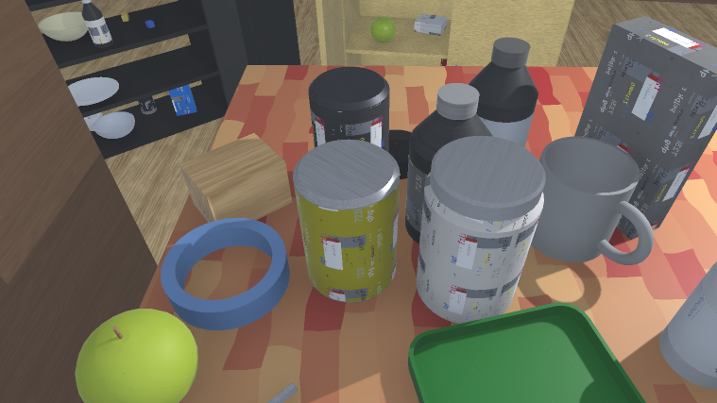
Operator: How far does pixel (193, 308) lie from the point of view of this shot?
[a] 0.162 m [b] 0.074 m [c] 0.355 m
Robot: [c]
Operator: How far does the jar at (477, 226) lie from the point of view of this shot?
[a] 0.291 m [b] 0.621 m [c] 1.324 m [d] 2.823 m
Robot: [a]
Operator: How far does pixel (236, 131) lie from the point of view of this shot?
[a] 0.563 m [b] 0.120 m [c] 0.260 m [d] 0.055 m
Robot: [a]
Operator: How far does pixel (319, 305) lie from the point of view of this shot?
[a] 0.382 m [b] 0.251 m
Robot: [a]
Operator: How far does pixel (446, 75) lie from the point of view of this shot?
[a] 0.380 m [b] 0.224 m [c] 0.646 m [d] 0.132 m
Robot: [c]
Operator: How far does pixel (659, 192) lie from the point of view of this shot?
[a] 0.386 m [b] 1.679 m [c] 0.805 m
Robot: [a]
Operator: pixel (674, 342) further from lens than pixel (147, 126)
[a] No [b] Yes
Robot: [a]
